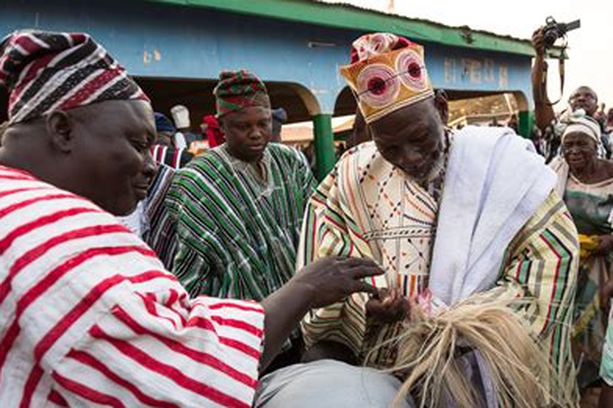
distance camera the woman wearing headwrap at 595,233 From where the picture was taken, the woman wearing headwrap at 595,233 is about 4.13 m away.
distance camera the colorful headwrap at 387,74 From where the picture was taken, the colorful headwrap at 387,74 is about 2.32 m away.
distance camera the white cloth at 483,208 From where the picture was taken, the white cloth at 483,208 is about 2.25 m away.
distance camera the man in green striped smock From where the picture was taken, the man in green striped smock is about 3.21 m away.
distance camera the point at 89,241 From where the picture was taken, the point at 89,241 is about 1.53 m away.
distance camera the point at 516,174 From where the picture was taken, the point at 516,174 is about 2.28 m away.
